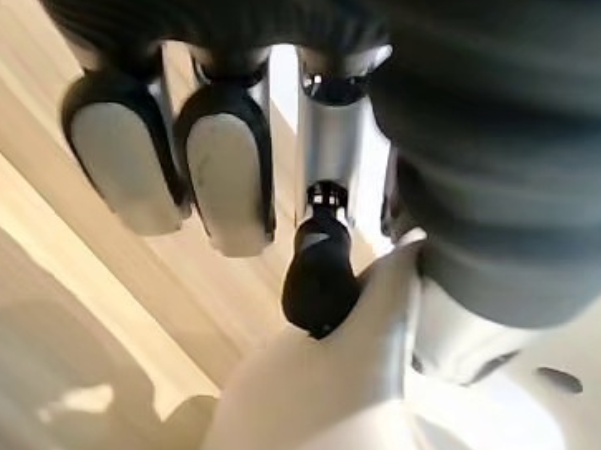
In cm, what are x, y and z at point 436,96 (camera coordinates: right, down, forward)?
(1.4, -1.3, 5.4)

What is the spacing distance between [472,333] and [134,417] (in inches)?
2.59

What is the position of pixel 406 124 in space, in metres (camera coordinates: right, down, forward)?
(0.012, -0.011, 0.059)

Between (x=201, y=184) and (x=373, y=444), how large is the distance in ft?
0.18

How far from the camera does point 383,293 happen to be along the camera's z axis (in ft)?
0.29

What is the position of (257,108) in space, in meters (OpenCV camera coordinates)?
(-0.007, -0.019, 0.086)

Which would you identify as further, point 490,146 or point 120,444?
point 120,444

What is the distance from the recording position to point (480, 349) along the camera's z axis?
0.08m

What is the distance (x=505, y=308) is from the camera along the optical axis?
6.9 cm

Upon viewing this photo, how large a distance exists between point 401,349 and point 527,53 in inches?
1.80

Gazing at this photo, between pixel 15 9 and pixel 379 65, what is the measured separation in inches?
3.08

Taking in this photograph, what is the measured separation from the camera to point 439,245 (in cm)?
6.8

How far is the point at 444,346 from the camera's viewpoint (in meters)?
0.09

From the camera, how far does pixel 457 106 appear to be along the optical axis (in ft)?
0.17

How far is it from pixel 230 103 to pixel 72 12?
25mm

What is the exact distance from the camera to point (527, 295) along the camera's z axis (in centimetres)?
6.5

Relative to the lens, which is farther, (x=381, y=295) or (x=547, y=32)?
(x=381, y=295)

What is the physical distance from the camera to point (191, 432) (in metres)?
0.10

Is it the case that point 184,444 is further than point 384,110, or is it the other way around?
point 184,444

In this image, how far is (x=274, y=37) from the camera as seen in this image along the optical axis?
0.238 feet

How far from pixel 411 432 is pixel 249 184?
51 mm

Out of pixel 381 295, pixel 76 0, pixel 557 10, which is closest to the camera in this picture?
pixel 557 10

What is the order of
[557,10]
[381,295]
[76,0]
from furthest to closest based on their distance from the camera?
[381,295]
[76,0]
[557,10]
